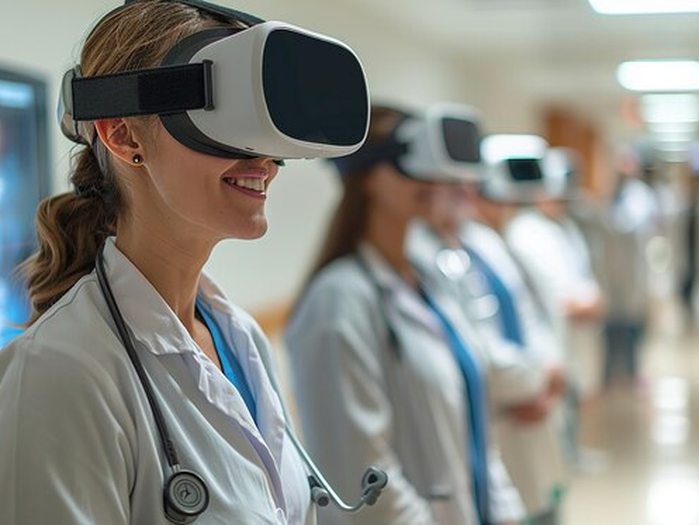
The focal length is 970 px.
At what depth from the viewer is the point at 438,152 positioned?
2035 millimetres

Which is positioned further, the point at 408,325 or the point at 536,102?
the point at 536,102

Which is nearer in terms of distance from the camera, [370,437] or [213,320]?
[213,320]

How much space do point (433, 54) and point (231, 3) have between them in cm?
453

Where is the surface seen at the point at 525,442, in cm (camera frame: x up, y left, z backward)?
(-54, -53, -290)

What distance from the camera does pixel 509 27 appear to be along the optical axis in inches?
210

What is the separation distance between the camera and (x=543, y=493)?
2873 mm

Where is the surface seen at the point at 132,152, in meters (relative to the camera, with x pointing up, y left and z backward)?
(0.12, 0.23, -1.03)

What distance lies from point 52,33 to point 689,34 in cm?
342

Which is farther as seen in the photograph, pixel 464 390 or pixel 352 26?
pixel 352 26

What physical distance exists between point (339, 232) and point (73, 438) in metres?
1.22

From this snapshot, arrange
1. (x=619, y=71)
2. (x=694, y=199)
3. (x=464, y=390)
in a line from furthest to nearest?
(x=694, y=199) → (x=619, y=71) → (x=464, y=390)

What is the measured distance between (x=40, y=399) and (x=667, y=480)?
4039 mm

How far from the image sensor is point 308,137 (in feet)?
3.34

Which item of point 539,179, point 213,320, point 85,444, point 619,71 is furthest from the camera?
point 619,71

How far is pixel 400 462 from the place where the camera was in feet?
6.18

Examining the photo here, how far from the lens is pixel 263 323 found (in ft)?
9.80

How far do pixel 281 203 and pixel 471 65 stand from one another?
11.0 feet

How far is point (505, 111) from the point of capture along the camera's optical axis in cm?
681

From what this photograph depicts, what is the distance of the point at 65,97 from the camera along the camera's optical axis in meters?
1.09

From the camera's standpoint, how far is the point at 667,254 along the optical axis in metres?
9.76

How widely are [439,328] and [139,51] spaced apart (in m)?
1.20

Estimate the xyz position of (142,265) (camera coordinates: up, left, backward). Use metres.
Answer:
(0.00, 0.23, -1.07)
